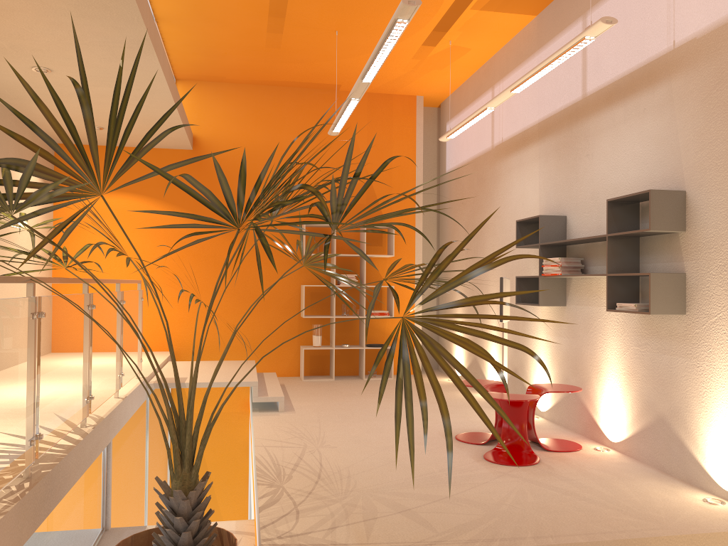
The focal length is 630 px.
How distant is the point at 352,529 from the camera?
316cm

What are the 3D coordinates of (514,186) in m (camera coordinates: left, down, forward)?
(-1.57, -0.90, 6.58)

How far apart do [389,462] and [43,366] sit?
7.77 feet

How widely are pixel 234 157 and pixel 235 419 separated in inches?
135

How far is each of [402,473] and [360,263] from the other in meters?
4.56

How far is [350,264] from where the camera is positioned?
851 cm

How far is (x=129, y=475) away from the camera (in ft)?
17.1

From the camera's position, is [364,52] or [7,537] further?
[364,52]

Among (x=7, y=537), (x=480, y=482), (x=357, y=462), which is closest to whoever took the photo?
(x=7, y=537)

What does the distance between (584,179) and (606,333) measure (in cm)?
129

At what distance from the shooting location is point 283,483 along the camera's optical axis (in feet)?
12.7

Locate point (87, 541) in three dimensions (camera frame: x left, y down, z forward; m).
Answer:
(1.68, 1.63, 3.83)

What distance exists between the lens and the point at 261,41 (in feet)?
22.4

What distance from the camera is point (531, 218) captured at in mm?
5621

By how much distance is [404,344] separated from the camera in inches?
91.7

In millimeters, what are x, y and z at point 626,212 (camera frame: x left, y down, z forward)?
(-1860, -430, 4464)

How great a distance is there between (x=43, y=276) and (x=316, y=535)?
228 inches

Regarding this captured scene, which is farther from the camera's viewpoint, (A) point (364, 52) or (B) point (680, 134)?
(A) point (364, 52)

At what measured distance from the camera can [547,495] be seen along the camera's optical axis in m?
3.71

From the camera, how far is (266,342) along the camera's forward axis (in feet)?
27.2

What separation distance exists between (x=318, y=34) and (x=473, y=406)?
18.1 ft

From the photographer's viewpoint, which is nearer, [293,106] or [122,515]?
[122,515]

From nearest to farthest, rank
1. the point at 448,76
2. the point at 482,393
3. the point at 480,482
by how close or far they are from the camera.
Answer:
the point at 482,393 < the point at 480,482 < the point at 448,76
